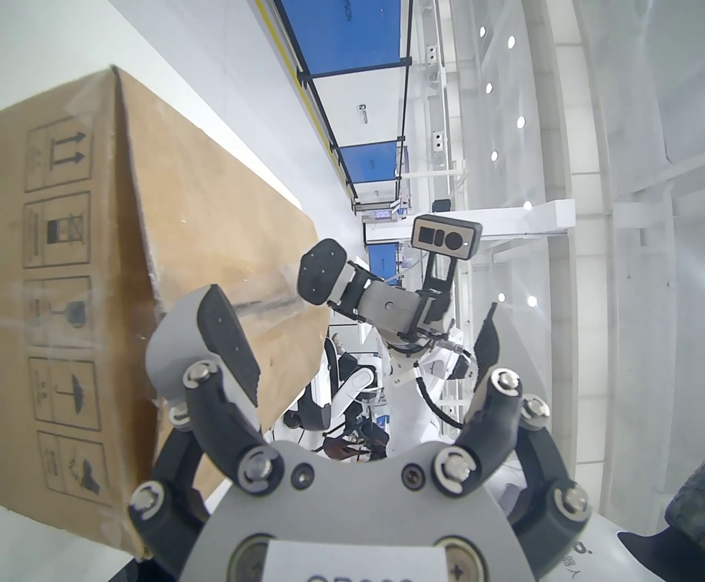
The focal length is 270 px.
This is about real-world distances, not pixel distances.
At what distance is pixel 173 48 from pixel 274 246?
4.869ft

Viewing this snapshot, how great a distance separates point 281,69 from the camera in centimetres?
217.8

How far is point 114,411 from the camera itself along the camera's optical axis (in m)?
0.111

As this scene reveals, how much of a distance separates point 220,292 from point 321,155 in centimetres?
394.7

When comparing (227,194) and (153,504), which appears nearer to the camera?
(153,504)

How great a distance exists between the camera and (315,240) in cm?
41.0

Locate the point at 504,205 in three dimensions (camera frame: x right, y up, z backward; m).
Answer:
(3.772, 2.232, -6.703)

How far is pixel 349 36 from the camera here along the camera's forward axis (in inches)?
86.78

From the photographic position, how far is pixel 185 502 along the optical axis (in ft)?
0.214

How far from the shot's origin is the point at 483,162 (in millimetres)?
6803

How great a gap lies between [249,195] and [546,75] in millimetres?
8492

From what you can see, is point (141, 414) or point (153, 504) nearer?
point (153, 504)

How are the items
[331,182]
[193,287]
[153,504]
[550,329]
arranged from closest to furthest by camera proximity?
[153,504] → [193,287] → [331,182] → [550,329]

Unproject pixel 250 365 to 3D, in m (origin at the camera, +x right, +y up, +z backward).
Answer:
(-0.043, -0.030, -0.104)

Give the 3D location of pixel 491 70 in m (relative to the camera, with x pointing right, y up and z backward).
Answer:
(3.237, 5.423, -6.106)

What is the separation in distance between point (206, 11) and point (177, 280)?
1954 mm

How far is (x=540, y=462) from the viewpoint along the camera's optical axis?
6.7cm

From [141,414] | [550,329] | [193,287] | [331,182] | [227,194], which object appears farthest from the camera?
[550,329]

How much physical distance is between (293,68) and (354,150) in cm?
178.7

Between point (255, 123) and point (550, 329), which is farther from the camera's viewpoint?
point (550, 329)

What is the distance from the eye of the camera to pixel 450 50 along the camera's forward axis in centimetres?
594.6

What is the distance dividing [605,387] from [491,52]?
763.1 centimetres

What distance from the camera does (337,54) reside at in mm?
2392
